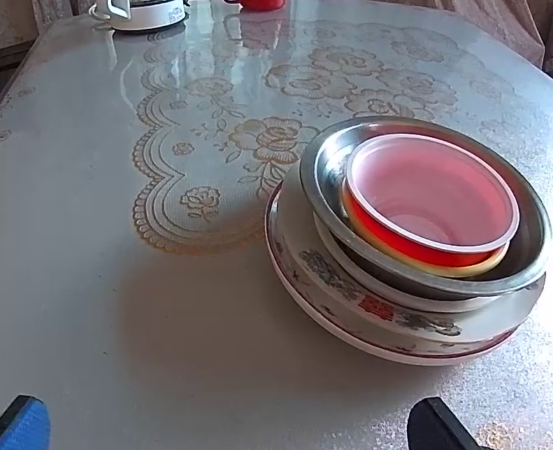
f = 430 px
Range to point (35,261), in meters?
approx. 0.288m
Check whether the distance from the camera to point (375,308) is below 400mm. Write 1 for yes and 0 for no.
1
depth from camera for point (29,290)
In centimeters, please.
approx. 26.8cm
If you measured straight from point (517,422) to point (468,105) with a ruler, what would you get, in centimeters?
approx. 43.7cm
